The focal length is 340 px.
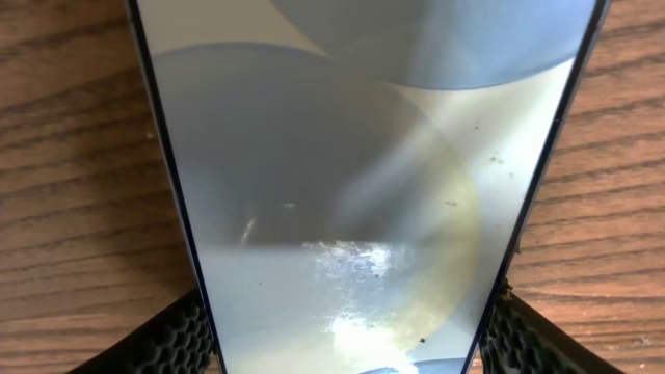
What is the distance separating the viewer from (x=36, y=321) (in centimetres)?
10.0

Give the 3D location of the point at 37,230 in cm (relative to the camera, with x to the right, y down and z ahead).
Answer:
(-7.3, 1.1, 8.3)

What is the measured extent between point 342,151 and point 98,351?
4.21 inches

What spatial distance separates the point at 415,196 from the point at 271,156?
0.03m

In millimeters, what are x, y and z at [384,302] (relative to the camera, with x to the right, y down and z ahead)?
(13, 29, 85)

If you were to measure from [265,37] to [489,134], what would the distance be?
0.05 meters

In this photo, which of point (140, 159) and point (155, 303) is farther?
point (155, 303)

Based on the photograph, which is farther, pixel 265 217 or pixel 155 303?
pixel 155 303

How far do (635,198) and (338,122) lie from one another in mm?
76

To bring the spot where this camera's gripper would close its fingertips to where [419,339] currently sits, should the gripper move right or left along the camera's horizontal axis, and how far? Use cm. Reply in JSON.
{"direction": "right", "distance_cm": 2.4}

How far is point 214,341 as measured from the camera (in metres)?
0.09

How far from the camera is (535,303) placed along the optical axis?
10.0 cm

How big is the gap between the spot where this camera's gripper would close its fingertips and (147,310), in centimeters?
5.4

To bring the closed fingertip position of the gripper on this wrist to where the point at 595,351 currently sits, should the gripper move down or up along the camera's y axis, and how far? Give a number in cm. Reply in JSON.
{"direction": "down", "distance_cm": 2.1}

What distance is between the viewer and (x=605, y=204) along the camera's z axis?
0.267 ft

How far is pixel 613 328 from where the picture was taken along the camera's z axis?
106 mm

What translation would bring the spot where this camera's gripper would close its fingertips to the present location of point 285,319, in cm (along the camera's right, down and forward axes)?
(-1.2, 0.1, -0.7)

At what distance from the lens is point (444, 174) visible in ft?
0.23

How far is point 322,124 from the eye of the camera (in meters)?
0.06

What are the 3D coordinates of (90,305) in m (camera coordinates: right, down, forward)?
(-0.071, 0.034, 0.097)

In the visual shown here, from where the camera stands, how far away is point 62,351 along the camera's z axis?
0.11 m

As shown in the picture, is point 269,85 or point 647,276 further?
point 647,276

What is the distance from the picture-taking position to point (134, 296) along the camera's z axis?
0.313ft

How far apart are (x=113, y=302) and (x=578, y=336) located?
0.14 m
